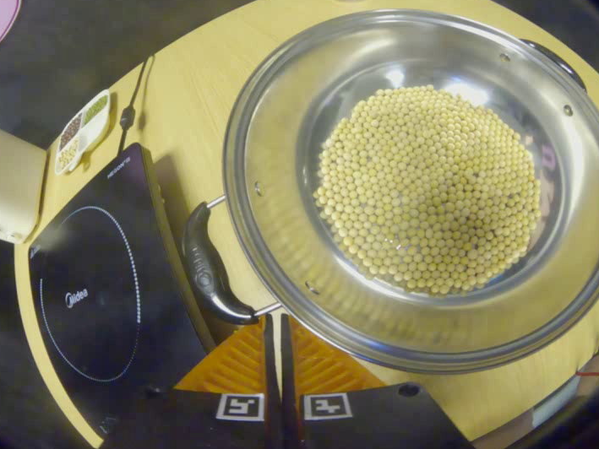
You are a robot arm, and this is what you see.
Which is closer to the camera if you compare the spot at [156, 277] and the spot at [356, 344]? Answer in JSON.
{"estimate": "spot at [356, 344]"}
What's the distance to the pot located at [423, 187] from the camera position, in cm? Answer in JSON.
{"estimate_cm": 18.9}
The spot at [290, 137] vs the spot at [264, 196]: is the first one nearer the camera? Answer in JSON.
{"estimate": false}
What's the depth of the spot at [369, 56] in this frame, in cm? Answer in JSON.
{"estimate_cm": 18.7}
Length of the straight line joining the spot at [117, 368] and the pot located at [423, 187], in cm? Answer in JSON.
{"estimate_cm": 30.9}
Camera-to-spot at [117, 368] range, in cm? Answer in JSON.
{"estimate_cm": 16.8}
